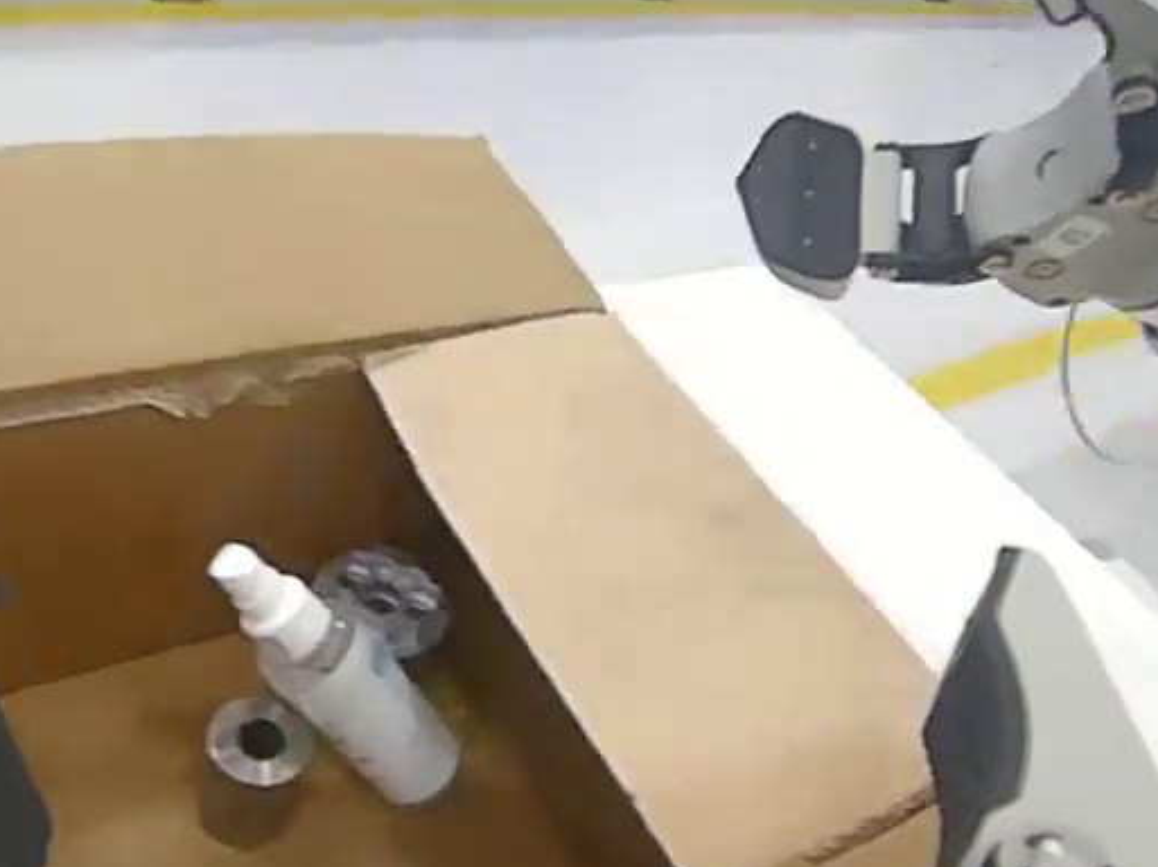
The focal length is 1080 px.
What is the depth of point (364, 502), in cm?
46.6
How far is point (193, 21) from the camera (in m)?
2.48
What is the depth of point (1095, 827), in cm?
8.6
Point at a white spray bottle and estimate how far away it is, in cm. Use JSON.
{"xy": [323, 662], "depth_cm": 38.4}
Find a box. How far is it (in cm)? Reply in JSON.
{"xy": [93, 364], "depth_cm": 36.2}
